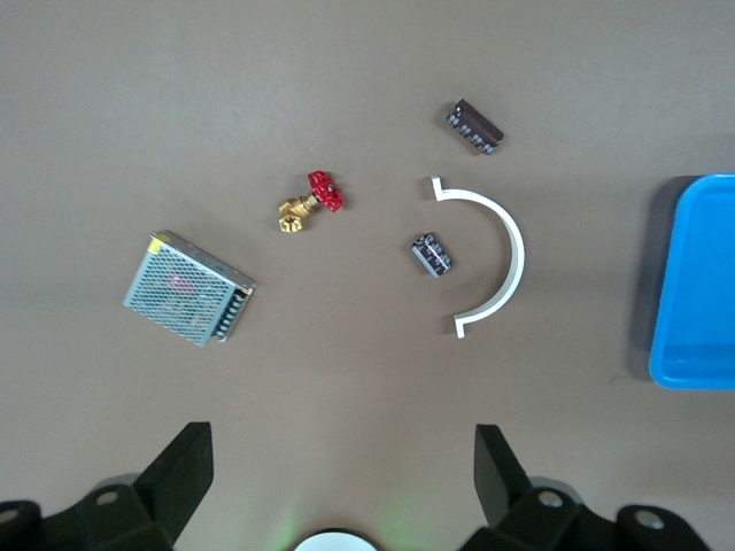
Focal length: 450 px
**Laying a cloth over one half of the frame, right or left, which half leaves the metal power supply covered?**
Left.

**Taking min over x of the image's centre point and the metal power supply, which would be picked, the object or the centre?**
The object.

